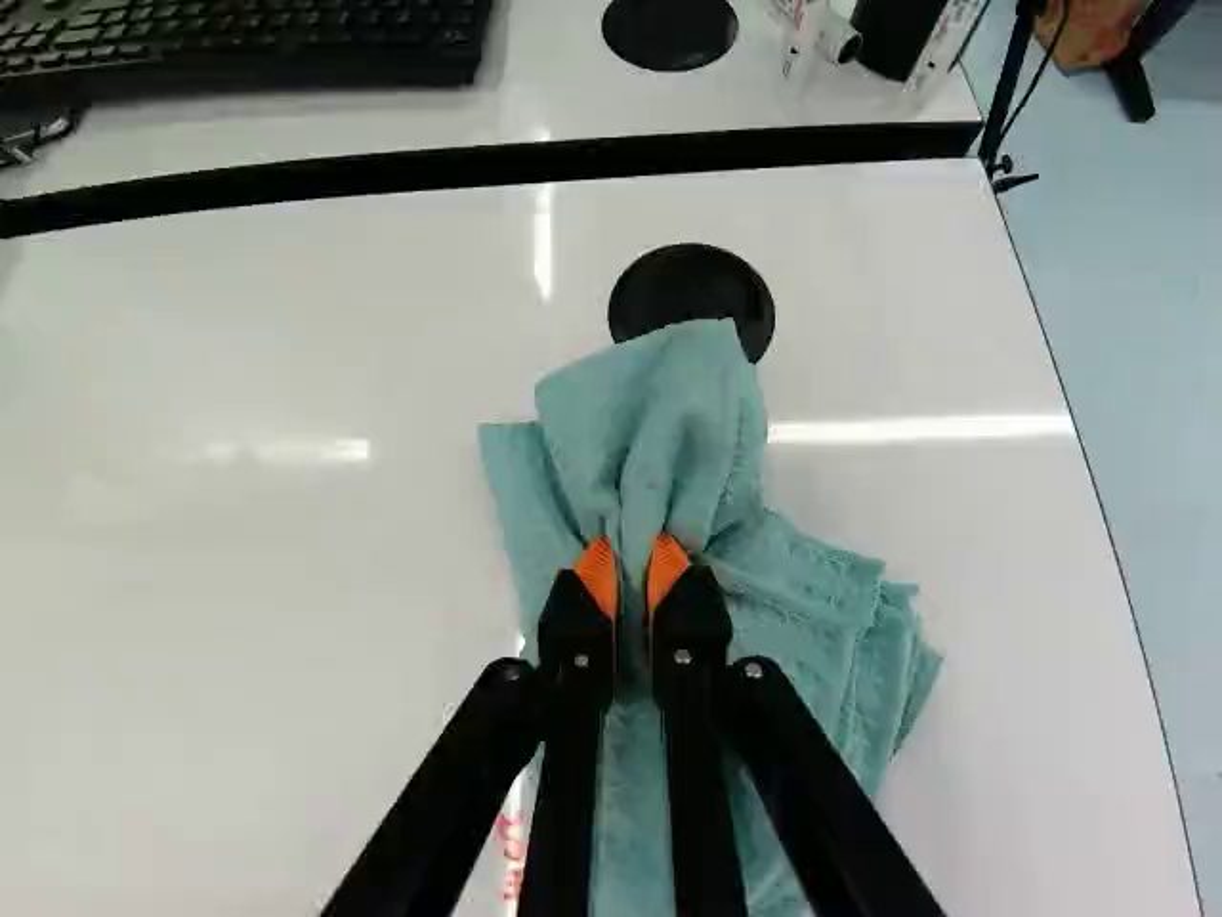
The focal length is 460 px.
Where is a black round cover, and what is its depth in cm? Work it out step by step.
Position in the image: (692, 298)
Edges: (614, 287), (773, 309)
Size in the image = √((773 − 614)² + (309 − 287)²) = 161 px
Real size ≈ 8.8 cm
Distance from the camera = focal length × real size ÷ size in the image = 460 × 8.8 ÷ 161 = 25.1 cm
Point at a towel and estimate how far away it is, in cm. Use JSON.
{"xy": [676, 430], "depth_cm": 15.6}
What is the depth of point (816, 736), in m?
0.105
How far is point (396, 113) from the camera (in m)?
0.286
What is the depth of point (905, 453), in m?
0.227
